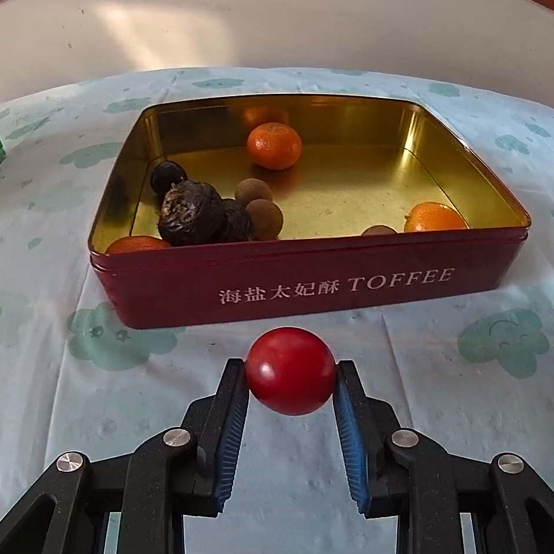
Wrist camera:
Which of the two, the red round fruit at (288, 364) or the orange at (275, 145), is wider in reality?
orange
The red round fruit at (288, 364) needs to end up where the dark wrinkled fruit at (191, 211) is; how far left/right, up/down and forward/back should it go by the camera's axes? Answer in m. Use signs: + is right and up and forward.
(-0.047, +0.057, +0.065)
For the dark wrinkled fruit at (191, 211) to end up at the orange at (275, 145), does it shift right or left?
right
is the orange at (275, 145) down or up from the red round fruit at (288, 364) in the frame
up
